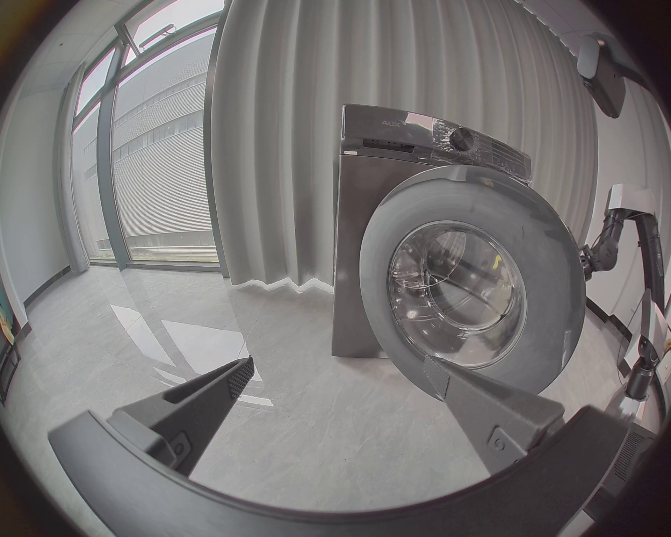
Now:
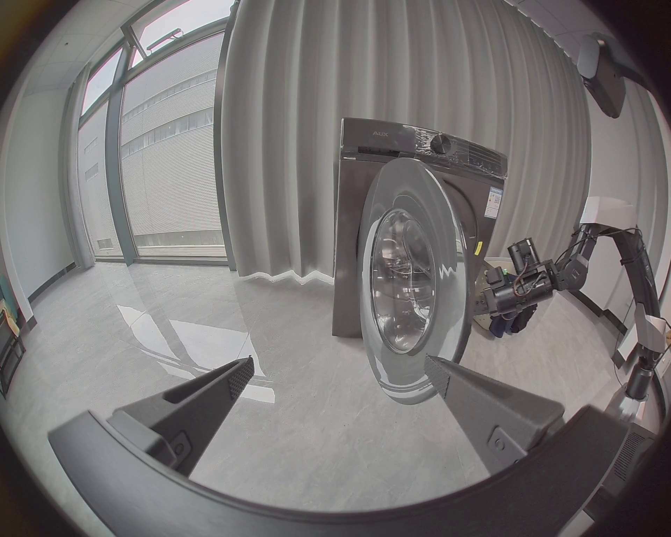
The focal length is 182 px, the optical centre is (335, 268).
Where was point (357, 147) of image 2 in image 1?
[361, 140]
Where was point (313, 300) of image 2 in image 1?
[311, 313]
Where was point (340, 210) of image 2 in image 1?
[341, 218]
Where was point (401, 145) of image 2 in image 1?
[415, 138]
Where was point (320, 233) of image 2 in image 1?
[319, 238]
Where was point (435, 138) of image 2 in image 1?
[455, 132]
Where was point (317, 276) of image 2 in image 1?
[315, 284]
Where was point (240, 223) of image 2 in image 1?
[232, 228]
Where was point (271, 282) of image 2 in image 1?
[266, 291]
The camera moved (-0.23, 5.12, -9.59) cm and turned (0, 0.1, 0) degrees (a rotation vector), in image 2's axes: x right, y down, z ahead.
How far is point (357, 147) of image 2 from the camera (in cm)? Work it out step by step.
Match in image 1: (361, 140)
Lens distortion: too large to triangulate
Depth ~ 45.4 cm
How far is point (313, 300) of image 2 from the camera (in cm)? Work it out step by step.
Match in image 1: (311, 313)
Lens distortion: small
Without the rotation = (311, 313) rotated by (0, -0.1, 0) degrees = (311, 313)
Shift in y = 313 - 300 = 13 px
Pixels from centre = 313 - 268 = 45 px
Depth = (focal length * move down - pixels from centre * move ahead) / shift = (182 * 5.12 - 45 * (-9.59)) / 13 = (931.84 - (-431.55)) / 13 = 1363.39 / 13 = 104.9 cm
